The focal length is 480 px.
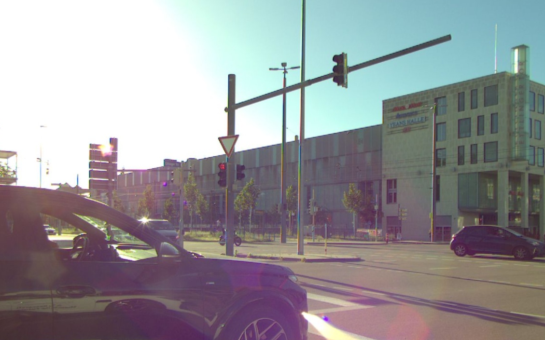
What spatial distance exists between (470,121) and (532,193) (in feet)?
42.9

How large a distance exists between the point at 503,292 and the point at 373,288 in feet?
8.78

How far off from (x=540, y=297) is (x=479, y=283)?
1910 mm

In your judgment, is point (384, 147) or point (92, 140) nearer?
point (92, 140)

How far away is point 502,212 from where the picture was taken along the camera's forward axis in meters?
64.5

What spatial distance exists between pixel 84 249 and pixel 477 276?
11.6 m

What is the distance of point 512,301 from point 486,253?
15.0 metres

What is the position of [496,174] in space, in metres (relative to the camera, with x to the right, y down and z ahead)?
(28.03, 0.77, 65.22)

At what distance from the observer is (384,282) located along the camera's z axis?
11152 millimetres

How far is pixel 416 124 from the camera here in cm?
7382

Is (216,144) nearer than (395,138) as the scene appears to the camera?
Yes

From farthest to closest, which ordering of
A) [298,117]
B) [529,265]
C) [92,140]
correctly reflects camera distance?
[92,140] → [298,117] → [529,265]

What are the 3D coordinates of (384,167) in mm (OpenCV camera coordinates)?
(16856, -239, 76796)

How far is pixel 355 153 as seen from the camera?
267 feet

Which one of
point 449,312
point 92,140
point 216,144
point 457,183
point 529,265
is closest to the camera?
point 449,312

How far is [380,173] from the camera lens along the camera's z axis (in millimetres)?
76938

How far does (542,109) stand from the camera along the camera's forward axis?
7304cm

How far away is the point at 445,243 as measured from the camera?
2484 cm

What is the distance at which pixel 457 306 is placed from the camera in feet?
27.8

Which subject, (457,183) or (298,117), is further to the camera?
(457,183)

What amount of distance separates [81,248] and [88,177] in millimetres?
29269

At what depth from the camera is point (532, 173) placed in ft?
247

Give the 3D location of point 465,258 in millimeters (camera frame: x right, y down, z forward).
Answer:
(7597, 3464, 19996)
